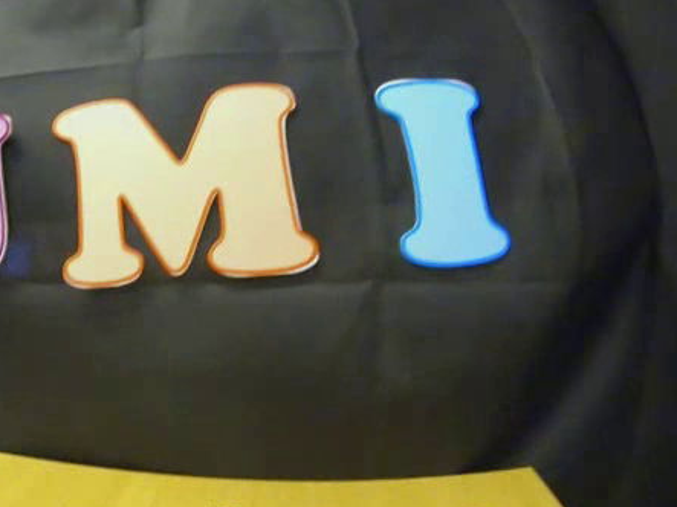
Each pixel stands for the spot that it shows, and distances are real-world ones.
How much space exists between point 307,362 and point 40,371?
410 mm

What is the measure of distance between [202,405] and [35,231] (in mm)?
392

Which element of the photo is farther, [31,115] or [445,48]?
[445,48]

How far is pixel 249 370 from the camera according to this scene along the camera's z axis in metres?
0.657

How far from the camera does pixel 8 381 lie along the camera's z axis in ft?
1.980

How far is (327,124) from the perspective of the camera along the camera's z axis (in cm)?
68.7

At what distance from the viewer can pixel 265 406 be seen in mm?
659

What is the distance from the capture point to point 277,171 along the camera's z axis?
26.47 inches

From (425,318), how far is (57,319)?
0.544 m

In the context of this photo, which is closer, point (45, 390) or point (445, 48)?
point (45, 390)

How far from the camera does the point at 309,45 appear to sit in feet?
2.281

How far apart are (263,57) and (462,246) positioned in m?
0.415

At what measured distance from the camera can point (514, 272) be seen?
2.341ft

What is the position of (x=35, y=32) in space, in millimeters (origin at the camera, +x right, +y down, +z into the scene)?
(-440, -442, 622)

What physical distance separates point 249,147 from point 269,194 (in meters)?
0.081

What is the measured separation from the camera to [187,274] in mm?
650

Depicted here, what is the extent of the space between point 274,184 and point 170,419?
412 millimetres

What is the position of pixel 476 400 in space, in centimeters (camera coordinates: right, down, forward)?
(22.9, 23.1, 70.0)

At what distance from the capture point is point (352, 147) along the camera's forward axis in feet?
2.261

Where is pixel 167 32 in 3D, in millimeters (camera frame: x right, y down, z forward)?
(-223, -399, 667)
